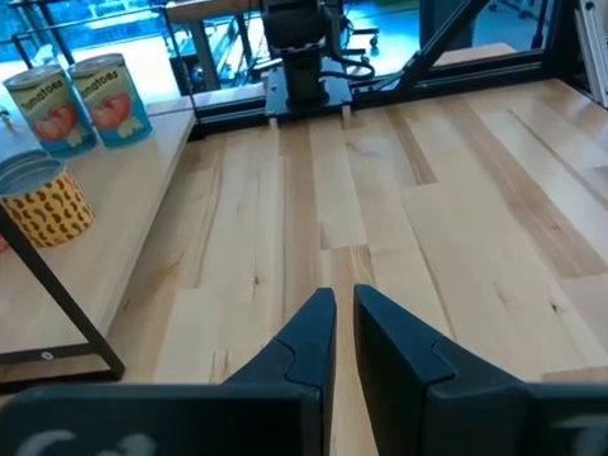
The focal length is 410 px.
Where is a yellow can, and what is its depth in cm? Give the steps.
Location: (38, 194)
Opposite edges: (21, 167), (69, 239)
Span in pixels = √((69 − 21)² + (239 − 167)²) = 87 px
Physical span ≈ 7.9 cm
Distance = focal length × physical span ÷ span in pixels = 410 × 7.9 ÷ 87 = 37.2 cm
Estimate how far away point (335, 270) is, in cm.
36.2
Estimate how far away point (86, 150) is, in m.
0.531
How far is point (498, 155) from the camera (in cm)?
46.4
